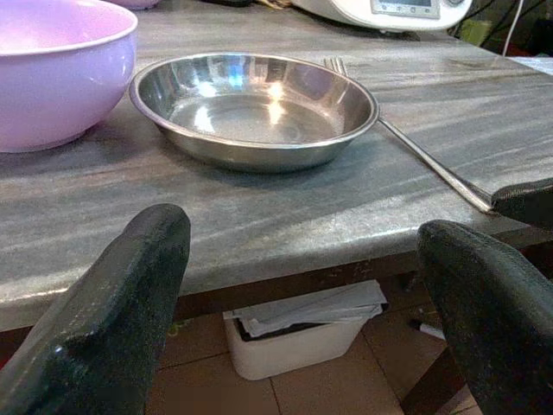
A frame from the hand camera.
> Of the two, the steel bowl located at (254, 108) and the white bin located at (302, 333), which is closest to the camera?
The steel bowl
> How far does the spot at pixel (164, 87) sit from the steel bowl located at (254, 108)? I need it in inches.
Around 2.6 in
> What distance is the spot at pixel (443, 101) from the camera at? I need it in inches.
Around 13.5 in
